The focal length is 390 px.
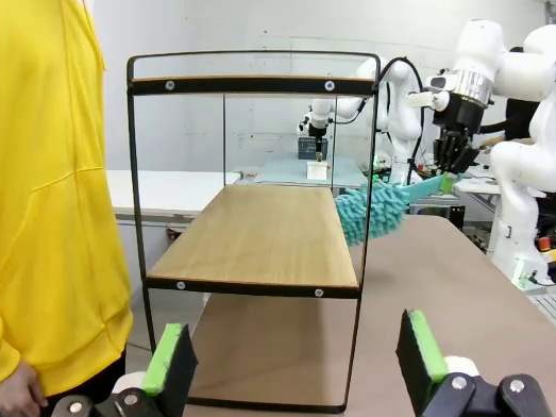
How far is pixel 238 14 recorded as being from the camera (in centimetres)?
335.1

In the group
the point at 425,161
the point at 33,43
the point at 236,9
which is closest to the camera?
the point at 33,43

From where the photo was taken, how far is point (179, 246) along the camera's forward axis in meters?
0.41

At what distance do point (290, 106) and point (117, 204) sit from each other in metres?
2.64

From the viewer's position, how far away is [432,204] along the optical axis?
200.3 centimetres

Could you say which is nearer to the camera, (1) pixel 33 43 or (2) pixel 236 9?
(1) pixel 33 43

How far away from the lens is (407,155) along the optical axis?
207.5cm

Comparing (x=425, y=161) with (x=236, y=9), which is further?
(x=236, y=9)

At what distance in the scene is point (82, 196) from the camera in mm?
519

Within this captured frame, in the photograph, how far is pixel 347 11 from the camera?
3.34 meters

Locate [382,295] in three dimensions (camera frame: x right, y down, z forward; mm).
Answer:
(183, 151, 648)

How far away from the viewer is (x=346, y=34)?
3394 millimetres

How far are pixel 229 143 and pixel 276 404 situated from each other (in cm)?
336.9

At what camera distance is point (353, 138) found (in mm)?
3121

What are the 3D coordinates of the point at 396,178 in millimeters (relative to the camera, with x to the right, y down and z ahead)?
(672, -172, 2124)

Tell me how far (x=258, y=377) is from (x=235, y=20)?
11.677ft

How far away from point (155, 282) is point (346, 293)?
176 mm

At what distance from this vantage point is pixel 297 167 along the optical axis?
2236 millimetres

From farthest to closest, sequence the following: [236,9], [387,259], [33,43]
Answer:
[236,9] → [387,259] → [33,43]

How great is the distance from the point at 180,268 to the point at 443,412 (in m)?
0.31

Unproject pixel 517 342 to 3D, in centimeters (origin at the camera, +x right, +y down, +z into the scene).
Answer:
(36.9, 20.3, 48.8)

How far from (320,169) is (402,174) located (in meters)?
0.47

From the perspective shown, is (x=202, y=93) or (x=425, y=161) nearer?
(x=202, y=93)
